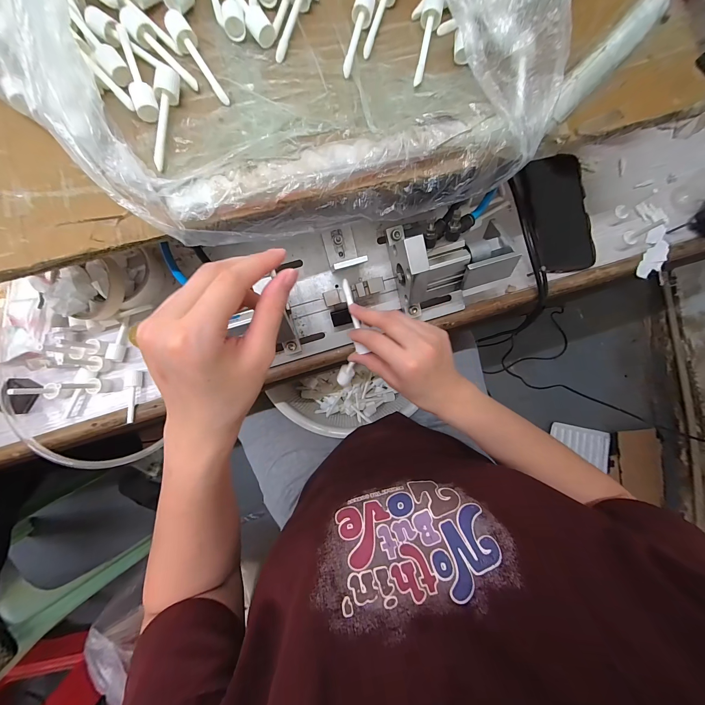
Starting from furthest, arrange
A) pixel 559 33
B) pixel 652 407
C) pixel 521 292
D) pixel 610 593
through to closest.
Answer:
1. pixel 652 407
2. pixel 521 292
3. pixel 559 33
4. pixel 610 593

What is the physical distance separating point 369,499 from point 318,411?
362 millimetres

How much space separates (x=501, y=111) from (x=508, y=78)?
0.084 ft

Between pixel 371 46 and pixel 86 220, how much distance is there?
0.303m

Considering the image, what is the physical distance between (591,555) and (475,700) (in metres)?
0.108

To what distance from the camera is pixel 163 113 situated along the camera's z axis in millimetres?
252

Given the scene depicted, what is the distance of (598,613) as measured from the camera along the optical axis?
0.162 m

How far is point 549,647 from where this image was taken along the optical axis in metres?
0.153

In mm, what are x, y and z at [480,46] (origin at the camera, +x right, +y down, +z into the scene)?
(104, -249, 240)

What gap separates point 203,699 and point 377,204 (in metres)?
0.365

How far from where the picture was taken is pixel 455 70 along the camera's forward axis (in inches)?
11.00

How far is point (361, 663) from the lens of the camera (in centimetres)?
16.0

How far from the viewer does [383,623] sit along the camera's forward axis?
17.8 centimetres

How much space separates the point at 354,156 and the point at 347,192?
27 mm

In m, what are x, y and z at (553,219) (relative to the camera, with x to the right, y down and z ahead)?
(0.284, -0.187, 0.417)

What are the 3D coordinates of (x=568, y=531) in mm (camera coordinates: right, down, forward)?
(144, 119, 197)

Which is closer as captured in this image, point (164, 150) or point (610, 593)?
point (610, 593)

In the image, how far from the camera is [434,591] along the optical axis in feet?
0.640

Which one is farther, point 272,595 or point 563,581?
point 272,595

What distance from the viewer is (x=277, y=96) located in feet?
0.869

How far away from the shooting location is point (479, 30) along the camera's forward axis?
23.8cm

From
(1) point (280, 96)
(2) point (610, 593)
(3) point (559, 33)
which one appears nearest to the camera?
(2) point (610, 593)
